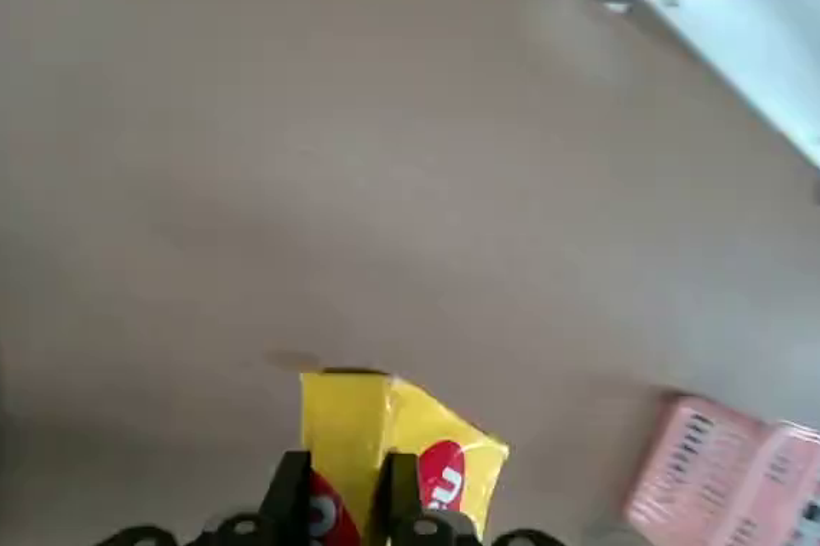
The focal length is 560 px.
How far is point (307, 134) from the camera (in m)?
0.467
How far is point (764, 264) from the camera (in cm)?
88.3
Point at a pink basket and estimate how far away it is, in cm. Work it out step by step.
Position in the image: (727, 483)
Opposite edges: (649, 460), (792, 529)
Size in pixels = √((792 − 649)² + (529 − 460)²) = 159 px
True size ≈ 23.3 cm
Depth = focal length × true size / size in pixels = 560 × 23.3 / 159 = 82.1 cm
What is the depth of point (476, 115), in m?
0.541
